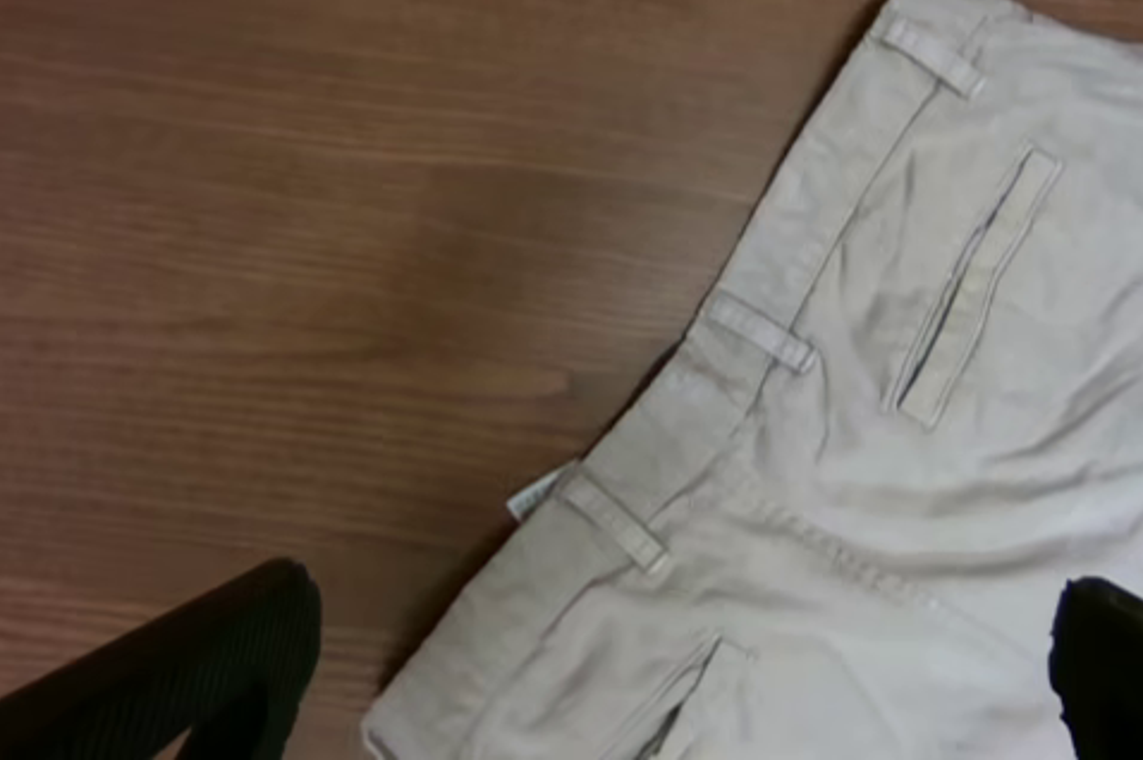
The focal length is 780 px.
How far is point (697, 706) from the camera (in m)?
0.344
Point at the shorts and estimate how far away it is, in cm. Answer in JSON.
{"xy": [1062, 357], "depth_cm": 36.7}
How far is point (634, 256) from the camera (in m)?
0.350
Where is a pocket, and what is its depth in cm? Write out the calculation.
Pixel: (957, 316)
Endpoints: (909, 415), (1041, 152)
Size in pixels = sqrt((1041 - 909)^2 + (415 - 152)^2) = 294 px
True size: about 14.1 cm
Depth = focal length * true size / size in pixels = 780 * 14.1 / 294 = 37.4 cm
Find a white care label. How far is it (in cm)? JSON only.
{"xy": [527, 500], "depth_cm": 34.1}
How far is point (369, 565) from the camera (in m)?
0.333
